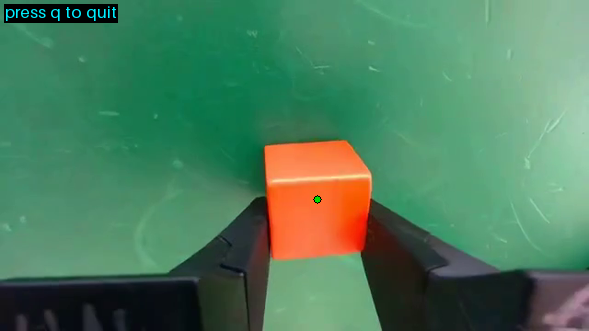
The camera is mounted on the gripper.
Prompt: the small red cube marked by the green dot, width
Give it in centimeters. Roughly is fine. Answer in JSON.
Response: {"value_cm": 3}

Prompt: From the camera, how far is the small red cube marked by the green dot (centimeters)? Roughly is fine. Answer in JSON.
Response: {"value_cm": 9}

